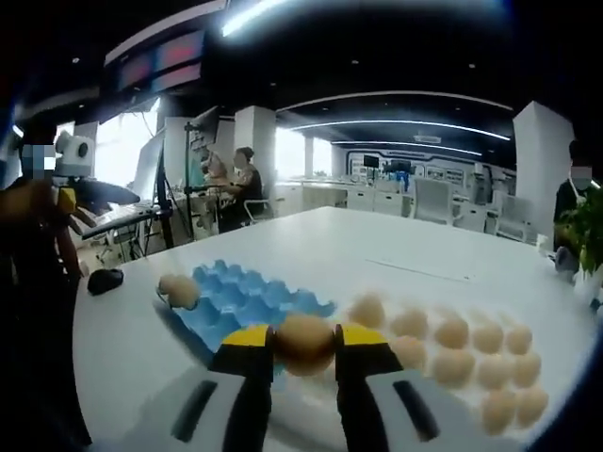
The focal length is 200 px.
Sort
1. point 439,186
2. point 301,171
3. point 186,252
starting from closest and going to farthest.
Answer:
point 186,252
point 439,186
point 301,171

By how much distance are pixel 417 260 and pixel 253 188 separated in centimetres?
186.1

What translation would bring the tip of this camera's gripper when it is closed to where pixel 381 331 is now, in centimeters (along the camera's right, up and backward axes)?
(6.9, -4.8, -5.0)

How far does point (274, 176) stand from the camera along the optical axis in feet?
7.191

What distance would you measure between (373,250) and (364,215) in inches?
18.36

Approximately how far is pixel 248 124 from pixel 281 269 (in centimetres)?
438.2

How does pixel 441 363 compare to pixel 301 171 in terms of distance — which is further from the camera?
pixel 301 171

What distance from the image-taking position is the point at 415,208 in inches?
70.24

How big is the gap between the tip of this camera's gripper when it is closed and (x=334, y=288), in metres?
0.199

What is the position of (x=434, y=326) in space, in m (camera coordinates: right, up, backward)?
(0.141, -0.101, -0.163)

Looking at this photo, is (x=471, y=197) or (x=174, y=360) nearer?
(x=174, y=360)

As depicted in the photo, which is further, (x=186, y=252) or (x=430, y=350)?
(x=186, y=252)

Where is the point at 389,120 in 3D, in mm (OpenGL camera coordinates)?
(2201, 2915, -4186)

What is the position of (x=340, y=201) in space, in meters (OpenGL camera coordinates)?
(0.664, 0.564, -3.566)

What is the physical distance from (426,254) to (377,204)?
2.182 meters

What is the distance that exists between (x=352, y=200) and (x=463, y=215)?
4.942 feet

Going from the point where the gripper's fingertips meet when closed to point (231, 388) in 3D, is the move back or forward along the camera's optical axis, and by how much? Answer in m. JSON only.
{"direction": "back", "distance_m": 0.081}

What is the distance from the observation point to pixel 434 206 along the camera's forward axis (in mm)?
1604

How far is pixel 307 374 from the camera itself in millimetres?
92

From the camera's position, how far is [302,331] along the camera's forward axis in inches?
3.87

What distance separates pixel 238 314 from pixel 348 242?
0.399 metres

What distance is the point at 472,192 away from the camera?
2.221m

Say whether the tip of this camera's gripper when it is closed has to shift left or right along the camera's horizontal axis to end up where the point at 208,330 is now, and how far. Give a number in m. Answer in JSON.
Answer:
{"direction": "left", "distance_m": 0.115}

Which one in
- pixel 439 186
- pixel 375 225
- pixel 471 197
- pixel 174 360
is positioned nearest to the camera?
pixel 174 360

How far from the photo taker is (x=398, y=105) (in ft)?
10.875

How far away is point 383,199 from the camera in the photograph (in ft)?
7.950

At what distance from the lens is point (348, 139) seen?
596.4 cm
